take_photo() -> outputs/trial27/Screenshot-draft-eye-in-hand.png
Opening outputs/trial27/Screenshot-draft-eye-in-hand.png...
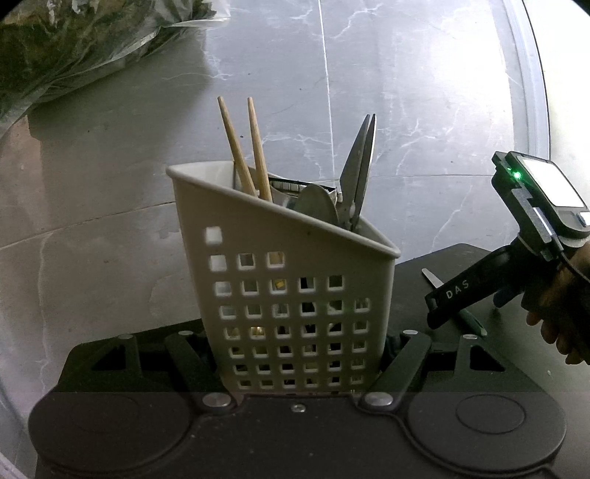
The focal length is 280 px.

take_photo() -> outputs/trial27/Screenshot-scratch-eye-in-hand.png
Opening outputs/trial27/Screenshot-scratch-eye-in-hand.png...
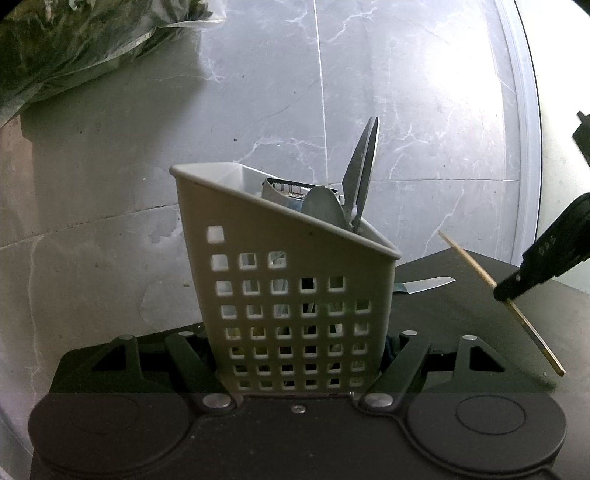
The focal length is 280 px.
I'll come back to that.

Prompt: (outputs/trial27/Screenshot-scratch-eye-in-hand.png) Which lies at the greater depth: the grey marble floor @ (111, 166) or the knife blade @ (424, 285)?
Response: The knife blade.

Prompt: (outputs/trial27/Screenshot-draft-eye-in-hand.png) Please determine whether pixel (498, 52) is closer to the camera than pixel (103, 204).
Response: No.

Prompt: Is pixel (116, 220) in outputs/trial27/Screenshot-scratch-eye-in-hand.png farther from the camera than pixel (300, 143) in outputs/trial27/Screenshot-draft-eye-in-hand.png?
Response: No.

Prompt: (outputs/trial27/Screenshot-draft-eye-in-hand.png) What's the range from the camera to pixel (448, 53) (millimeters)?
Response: ~382 millimeters.

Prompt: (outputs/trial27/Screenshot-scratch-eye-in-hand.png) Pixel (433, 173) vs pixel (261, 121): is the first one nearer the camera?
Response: No.

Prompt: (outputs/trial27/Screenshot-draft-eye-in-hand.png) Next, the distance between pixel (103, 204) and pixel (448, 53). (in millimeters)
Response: ~618 millimeters.

